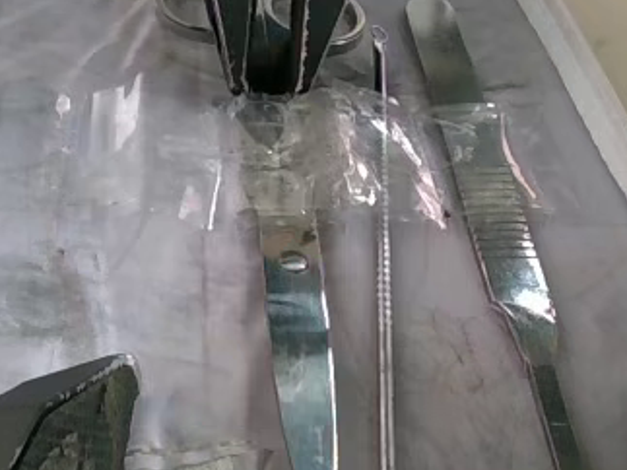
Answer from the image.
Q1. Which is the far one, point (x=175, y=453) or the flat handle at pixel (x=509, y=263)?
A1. flat handle at pixel (x=509, y=263)

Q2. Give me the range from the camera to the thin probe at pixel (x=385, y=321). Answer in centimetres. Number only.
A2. 10.7

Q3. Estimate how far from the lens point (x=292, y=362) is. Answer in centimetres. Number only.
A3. 10.1

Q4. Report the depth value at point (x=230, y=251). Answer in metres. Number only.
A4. 0.113

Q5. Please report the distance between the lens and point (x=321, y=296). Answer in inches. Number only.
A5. 4.3

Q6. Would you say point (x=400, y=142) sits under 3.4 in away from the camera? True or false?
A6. False.

